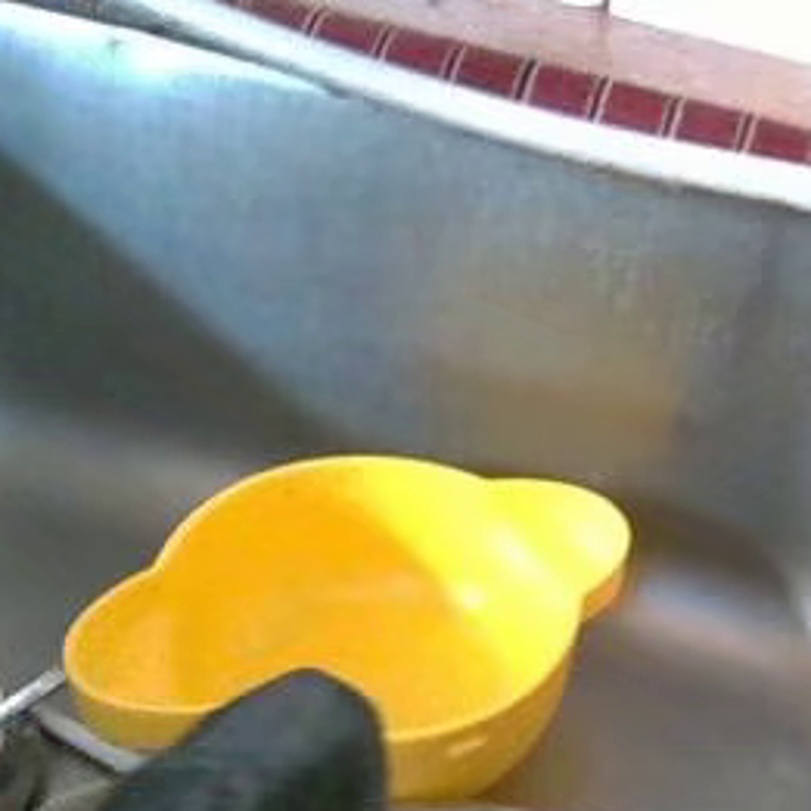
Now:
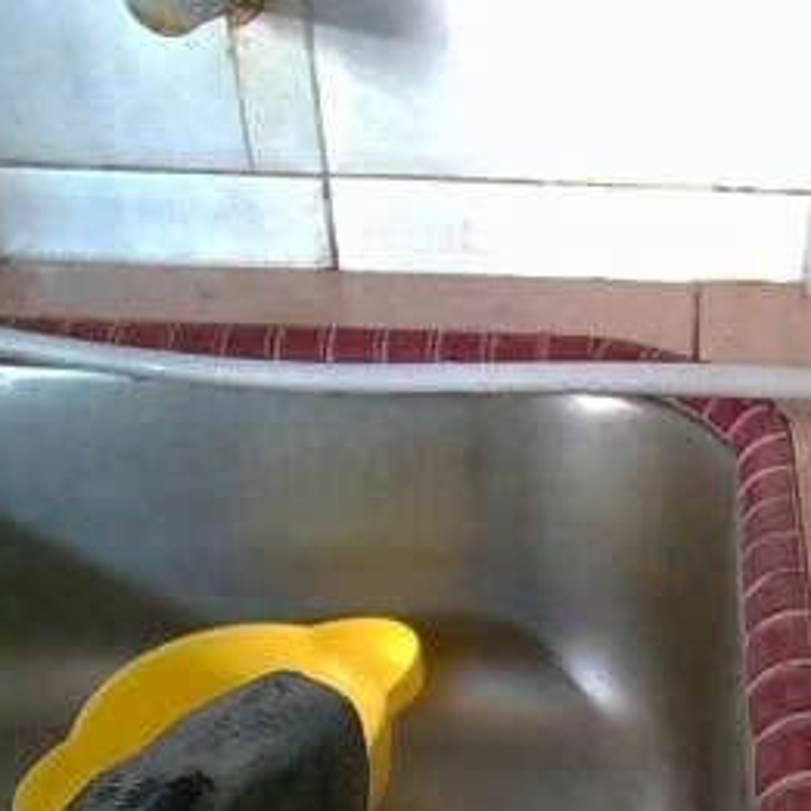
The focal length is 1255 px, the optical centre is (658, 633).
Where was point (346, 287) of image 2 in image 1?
[617, 35]
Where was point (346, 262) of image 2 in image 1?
[616, 4]
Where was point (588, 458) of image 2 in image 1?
out of view
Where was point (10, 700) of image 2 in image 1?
[79, 488]
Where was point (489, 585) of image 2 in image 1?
[725, 475]
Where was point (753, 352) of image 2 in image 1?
out of view
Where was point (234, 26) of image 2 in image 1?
out of view
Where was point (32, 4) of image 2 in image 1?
out of view
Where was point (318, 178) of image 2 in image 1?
out of view
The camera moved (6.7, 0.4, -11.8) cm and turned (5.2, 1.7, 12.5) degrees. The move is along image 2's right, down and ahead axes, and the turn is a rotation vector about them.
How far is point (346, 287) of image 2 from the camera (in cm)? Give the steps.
In image 1: (617, 35)
Lens distortion: small
Corrected for the turn = (617, 35) rotated by (-5.2, -1.7, -12.5) degrees = (470, 193)
Shift in x = 470 - 346 = 124 px
Pixels from centre = 470 - 658 = -188 px
Depth = (focal length * move right - pixels from centre * move ahead) / shift = (1255 * 6.7 - (-188) * (-11.8)) / 124 = (8408.5 - 2218.4) / 124 = 6190.1 / 124 = 49.9 cm
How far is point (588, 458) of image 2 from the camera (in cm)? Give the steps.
In image 1: out of view, so can't triangulate
Depth ≈ 44.3 cm
